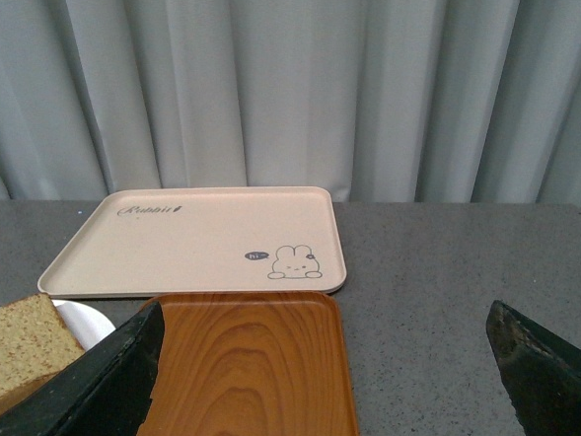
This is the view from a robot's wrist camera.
At which pixel can you see the rabbit tray, and how far away, in metres?
<197, 238>, 0.56 m
Is it the case that the bread is closer to the camera than point <288, 220>? Write 1 for yes and 0 for no.
1
Is point <572, 59> in front of point <130, 344>, as seen from the camera? Write 1 for yes and 0 for no.
0
Is the grey curtain at <285, 80> at less than 0.29 m from the camera? Write 1 for yes and 0 for no.
0
distance camera the wooden tray at <247, 377>
No need to be exact.
About 0.36 m
